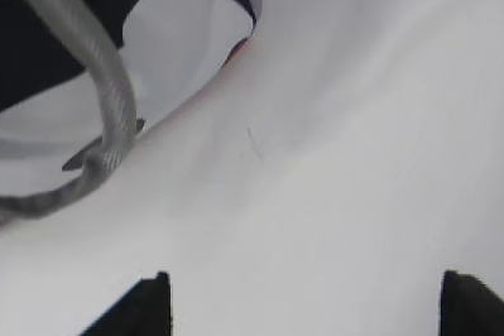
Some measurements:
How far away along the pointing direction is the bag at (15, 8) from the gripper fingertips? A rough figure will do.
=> 148 millimetres
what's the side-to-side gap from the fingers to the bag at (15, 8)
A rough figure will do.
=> 105 millimetres to the left
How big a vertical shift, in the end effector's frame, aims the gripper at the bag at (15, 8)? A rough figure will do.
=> 37 millimetres up
